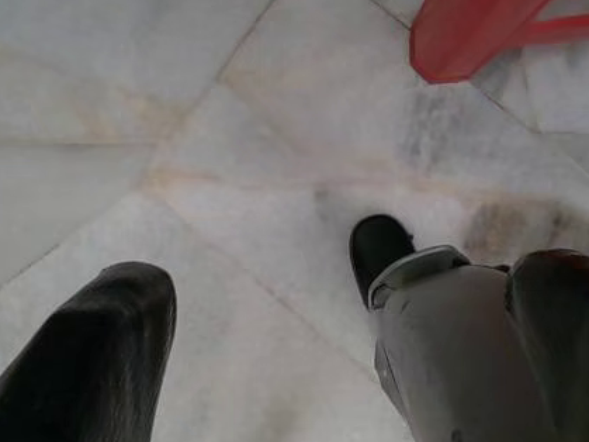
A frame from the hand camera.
> Not the pixel distance, the real one: how far is the point at x=516, y=141 from the point at x=141, y=276 in millimeters?
597 millimeters
> Not the pixel distance, the real one: how far is the point at x=80, y=256 from the point at x=152, y=273 in millimeters?
599 millimeters
> Not the pixel distance, the real one: how far is the point at x=234, y=359 from the point at x=4, y=286 in millimeters?
276 millimeters
